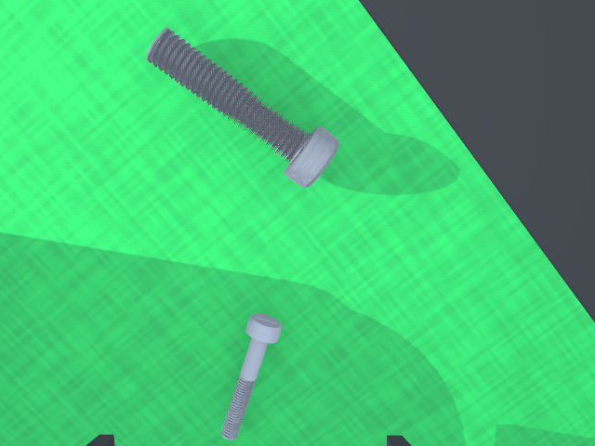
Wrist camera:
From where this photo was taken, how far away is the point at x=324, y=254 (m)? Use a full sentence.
In camera coordinates, the point at x=324, y=254 has a depth of 0.175 metres.

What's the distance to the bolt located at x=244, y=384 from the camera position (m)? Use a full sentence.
From the lens, the bolt located at x=244, y=384 is about 0.173 metres away.

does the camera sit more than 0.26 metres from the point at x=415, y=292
nope

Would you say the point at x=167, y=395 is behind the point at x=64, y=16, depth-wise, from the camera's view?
yep

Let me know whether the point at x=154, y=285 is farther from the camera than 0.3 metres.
nope

